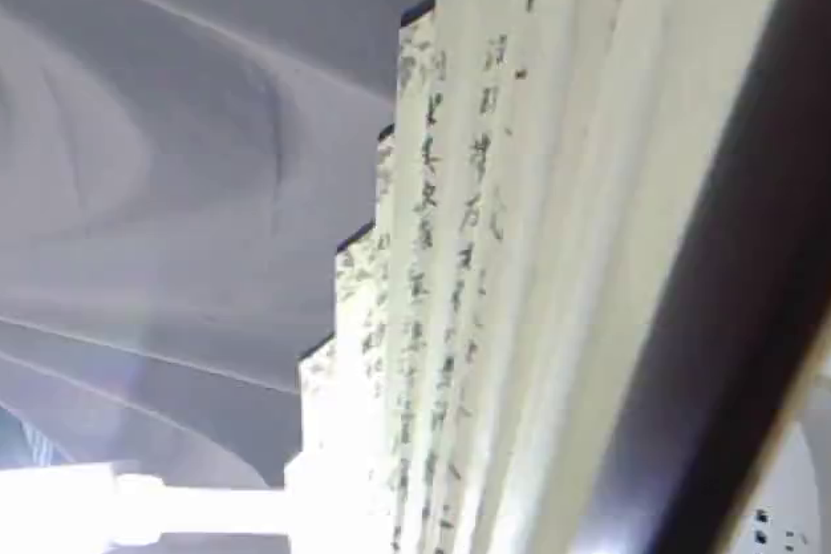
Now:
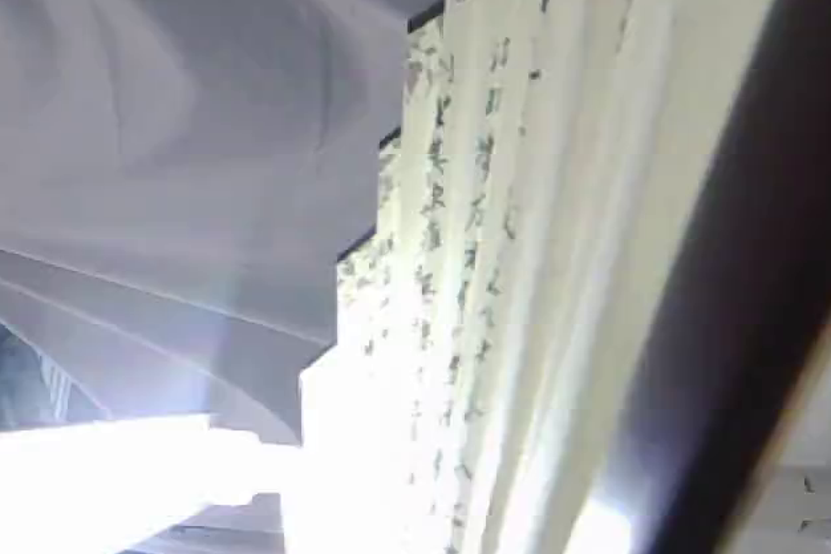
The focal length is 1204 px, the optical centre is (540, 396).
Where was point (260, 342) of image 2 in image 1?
[224, 392]
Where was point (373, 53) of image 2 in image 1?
[318, 111]
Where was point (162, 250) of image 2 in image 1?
[126, 305]
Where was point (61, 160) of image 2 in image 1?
[23, 221]
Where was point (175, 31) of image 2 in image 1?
[127, 94]
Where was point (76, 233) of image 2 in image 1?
[41, 291]
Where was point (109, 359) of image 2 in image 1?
[79, 413]
